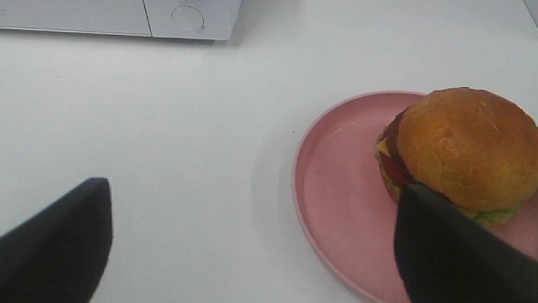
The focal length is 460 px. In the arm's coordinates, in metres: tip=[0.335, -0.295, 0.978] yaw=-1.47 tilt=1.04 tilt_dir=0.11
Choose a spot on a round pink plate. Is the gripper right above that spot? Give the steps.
Round pink plate: at (340, 176)
Where the gripper would land: below the image
Offset right in the image ~ 0.075 m
Offset up in the image ~ 0.141 m
Image right, in the arm's axes = (cos(yaw), sin(yaw)) = (cos(-1.47), sin(-1.47)) = (0.101, -0.995)
Image up, in the arm's axes = (-sin(yaw), cos(yaw)) = (0.995, 0.101)
Move = offset right * image right + offset up * image up = 0.075 * (0.101, -0.995) + 0.141 * (0.995, 0.101) = (0.148, -0.060) m
Goal = tip + move = (0.335, -0.295) + (0.148, -0.060) = (0.483, -0.355) m
Distance to move = sqrt(0.148**2 + (-0.060)**2) = 0.160 m
Lined up (within 0.02 m)? 0.160 >= 0.02, so no
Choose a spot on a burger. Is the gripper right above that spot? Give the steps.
Burger: at (468, 143)
Where the gripper would land: below the image
Offset right in the image ~ 0.142 m
Offset up in the image ~ 0.113 m
Image right, in the arm's axes = (cos(yaw), sin(yaw)) = (cos(-1.47), sin(-1.47)) = (0.101, -0.995)
Image up, in the arm's axes = (-sin(yaw), cos(yaw)) = (0.995, 0.101)
Move = offset right * image right + offset up * image up = 0.142 * (0.101, -0.995) + 0.113 * (0.995, 0.101) = (0.127, -0.130) m
Goal = tip + move = (0.335, -0.295) + (0.127, -0.130) = (0.462, -0.425) m
Distance to move = sqrt(0.127**2 + (-0.130)**2) = 0.182 m
Lined up (within 0.02 m)? 0.182 >= 0.02, so no
